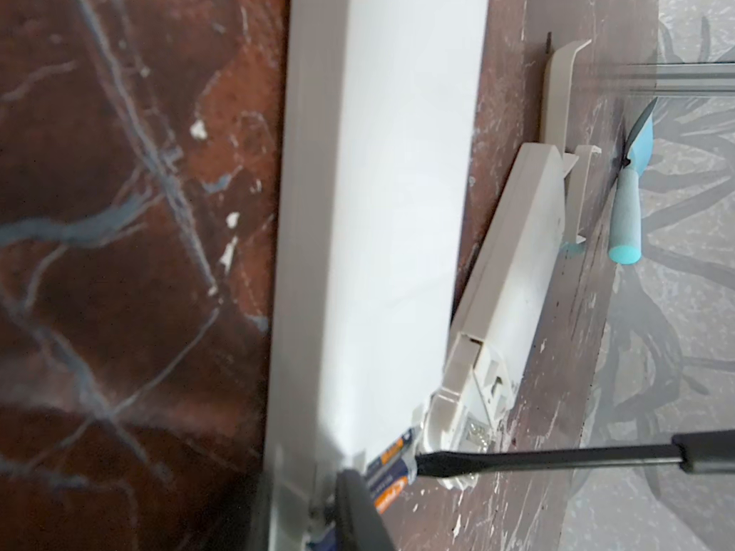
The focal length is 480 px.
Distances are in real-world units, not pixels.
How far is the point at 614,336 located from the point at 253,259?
0.758 meters

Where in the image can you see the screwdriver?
(582,459)

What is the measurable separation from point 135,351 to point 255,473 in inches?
1.47

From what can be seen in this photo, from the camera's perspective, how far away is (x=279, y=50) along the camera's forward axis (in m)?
0.079

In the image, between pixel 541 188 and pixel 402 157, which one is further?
pixel 541 188

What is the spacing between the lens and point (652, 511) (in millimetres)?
702

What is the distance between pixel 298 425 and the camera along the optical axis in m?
0.092

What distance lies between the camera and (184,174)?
0.068 metres

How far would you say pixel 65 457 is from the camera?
62 millimetres

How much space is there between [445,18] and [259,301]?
63 millimetres

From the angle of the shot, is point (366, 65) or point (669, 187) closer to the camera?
point (366, 65)

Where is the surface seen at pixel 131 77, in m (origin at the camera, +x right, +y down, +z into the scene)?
(-0.031, -0.024, 0.057)

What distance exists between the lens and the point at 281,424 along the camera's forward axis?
9.4 cm

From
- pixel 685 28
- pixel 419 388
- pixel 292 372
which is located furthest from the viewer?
pixel 685 28

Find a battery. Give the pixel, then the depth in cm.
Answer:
(393, 462), 11.5 cm

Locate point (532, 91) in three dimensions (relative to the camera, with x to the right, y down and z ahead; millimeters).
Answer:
(69, -75, 212)

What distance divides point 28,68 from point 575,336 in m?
0.495

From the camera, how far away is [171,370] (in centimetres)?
7.4

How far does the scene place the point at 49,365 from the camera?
0.186 ft
